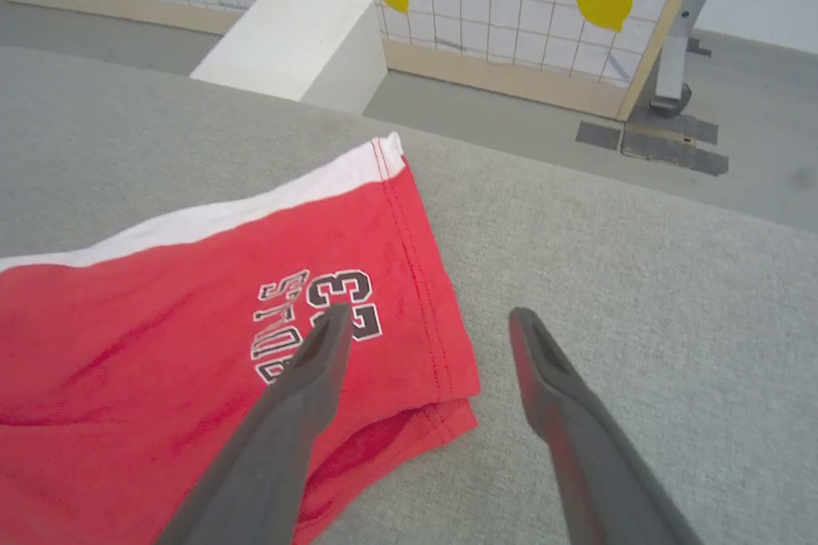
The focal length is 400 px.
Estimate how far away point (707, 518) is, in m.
0.154
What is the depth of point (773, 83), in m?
0.689
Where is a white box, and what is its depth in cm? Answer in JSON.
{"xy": [295, 44], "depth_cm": 66.0}
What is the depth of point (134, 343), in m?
0.188
